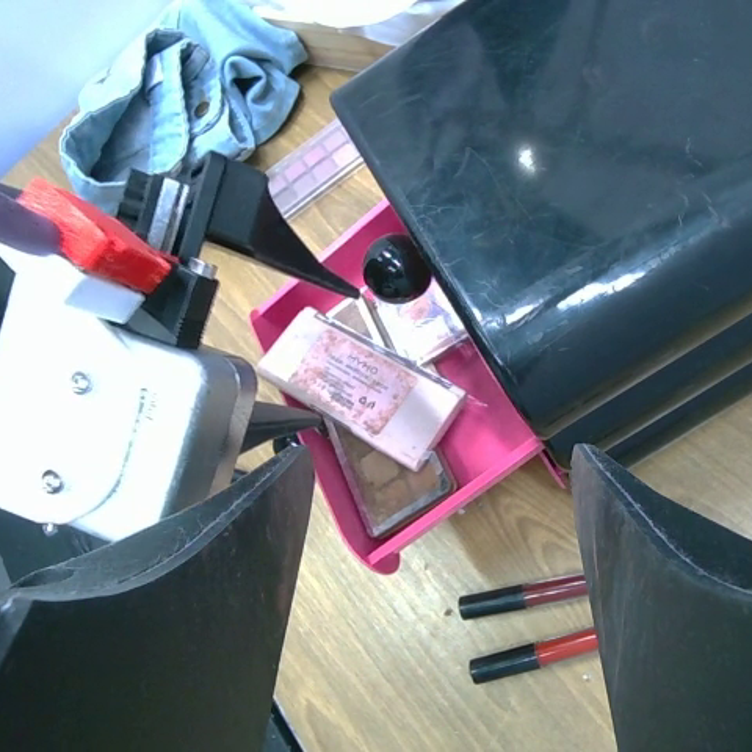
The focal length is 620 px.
(1) State the lateral offset of the pulled-out pink drawer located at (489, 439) with respect to the gripper tips.
Solution: Right 1.9 centimeters.
(2) What distance separates the pulled-out pink drawer from the camera?
Solution: 31.3 centimeters.
(3) Estimate how far from the lens the black knob is.
Solution: 25.9 centimeters.
